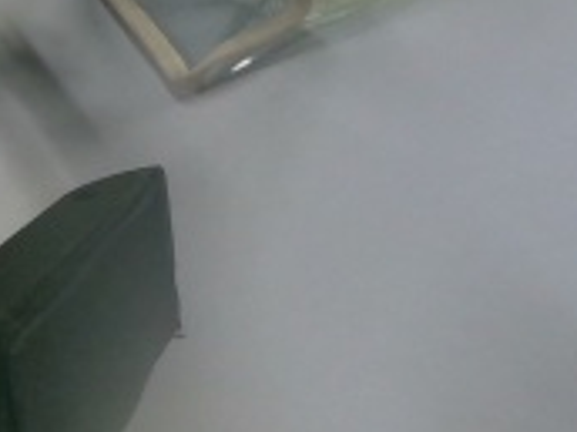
**Question:** Pixel <313, 293> and pixel <253, 122>: which is further from the camera?
**Answer:** pixel <253, 122>

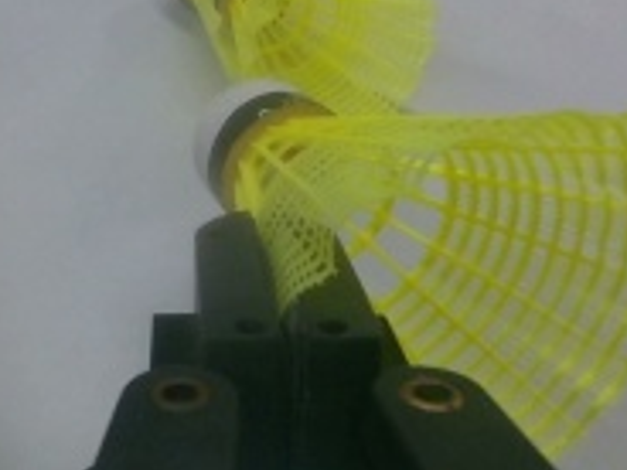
**Question:** Pixel <35, 151> and pixel <185, 441>: which is further from the camera?
**Answer:** pixel <35, 151>

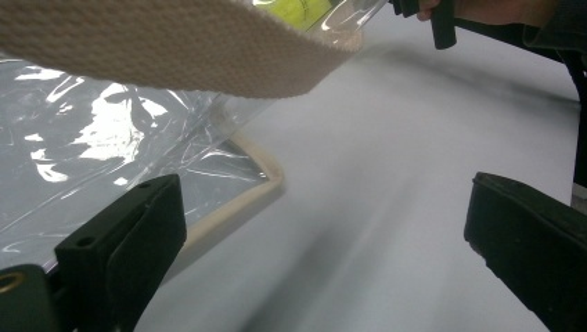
**Question:** Pixel <152, 181> and pixel <29, 97>: which is further from the camera?
**Answer:** pixel <29, 97>

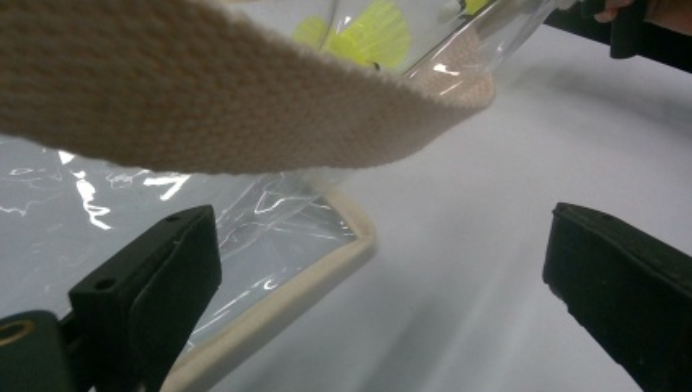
**Question:** Pixel <506, 209> and pixel <230, 265>: which is further from the camera?
**Answer:** pixel <506, 209>

